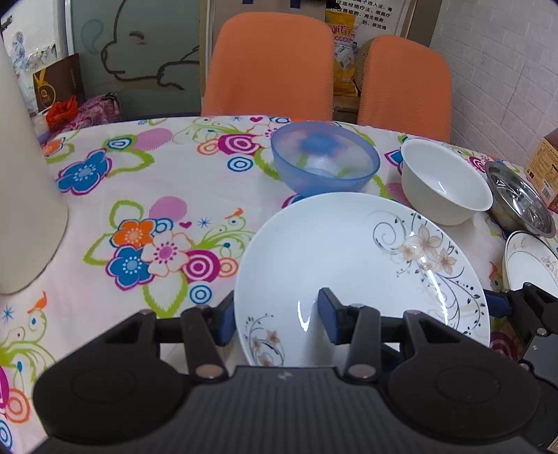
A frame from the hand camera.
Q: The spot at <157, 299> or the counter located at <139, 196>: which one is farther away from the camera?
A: counter located at <139, 196>
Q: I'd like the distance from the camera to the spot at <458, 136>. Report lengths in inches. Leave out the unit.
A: 34.0
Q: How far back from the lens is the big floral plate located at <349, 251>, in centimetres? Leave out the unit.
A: 19.7
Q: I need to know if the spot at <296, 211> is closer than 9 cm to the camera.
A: no
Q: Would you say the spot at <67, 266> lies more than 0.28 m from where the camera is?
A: no
